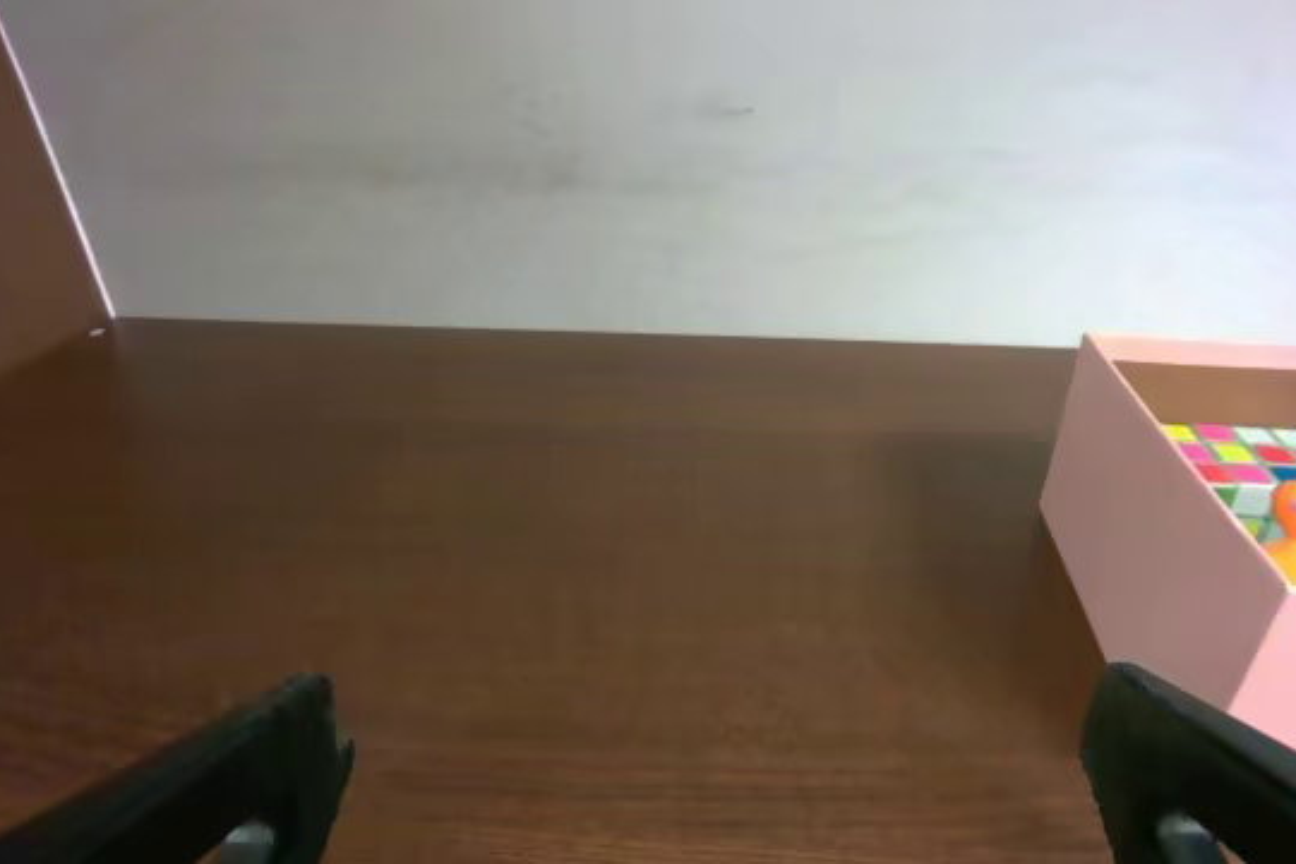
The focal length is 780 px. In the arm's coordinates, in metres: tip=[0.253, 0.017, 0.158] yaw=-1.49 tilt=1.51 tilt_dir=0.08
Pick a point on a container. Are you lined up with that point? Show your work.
Container: at (1153, 565)
Where the gripper would land if it went straight down: below the picture
Gap right in the picture ≈ 0.165 m
Gap up in the picture ≈ 0.164 m
Picture right, in the arm's axes = (cos(yaw), sin(yaw)) = (cos(-1.49), sin(-1.49)) = (0.081, -0.997)
Picture up, in the arm's axes = (-sin(yaw), cos(yaw)) = (0.997, 0.081)
Move = gap right * picture right + gap up * picture up = 0.165 * (0.081, -0.997) + 0.164 * (0.997, 0.081) = (0.177, -0.151) m
New position = tip + move = (0.253, 0.017) + (0.177, -0.151) = (0.430, -0.134) m
Distance to move = sqrt(0.177^2 + (-0.151)^2) = 0.233 m
Lined up (within 0.02 m)? 0.233 >= 0.02, so no
